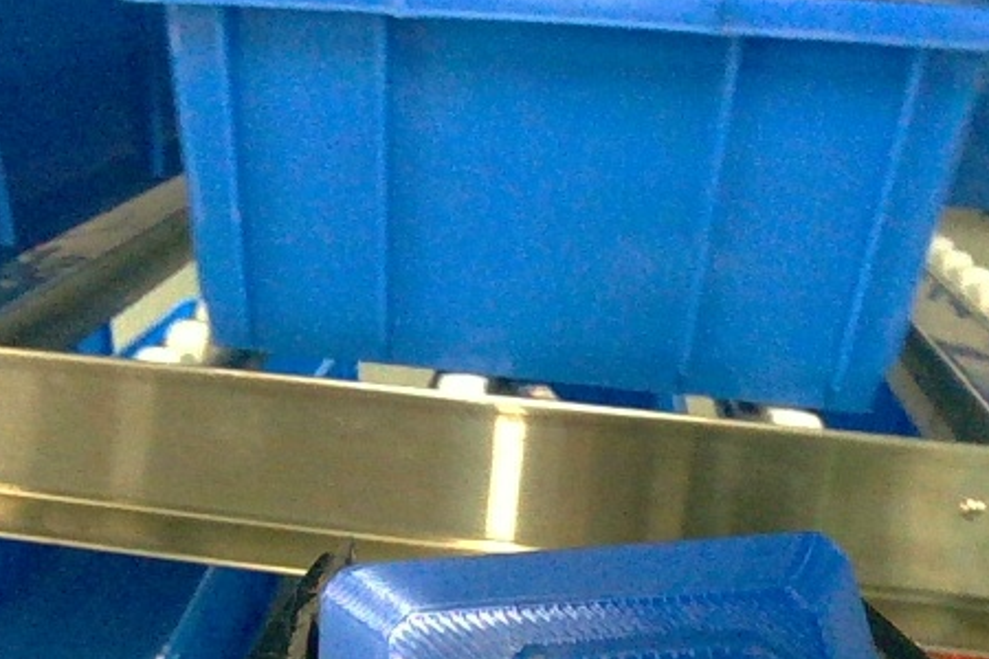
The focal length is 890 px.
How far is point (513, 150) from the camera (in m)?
0.356
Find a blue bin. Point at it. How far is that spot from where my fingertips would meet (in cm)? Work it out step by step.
Where the fingertips would meet: pixel (557, 587), depth ≈ 10.0 cm
Blue bin: pixel (565, 179), depth ≈ 35.8 cm
Ahead = object depth - fingertip depth = 35.8 - 10.0 = 25.8 cm
Right of the fingertips ≈ 2.6 cm
Down from the fingertips ≈ -10.6 cm
Distance = √(ahead² + right² + down²) = √(25.8² + 2.6² + (-10.6)²) = 28.0 cm
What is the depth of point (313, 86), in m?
0.353
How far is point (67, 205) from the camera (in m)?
0.542
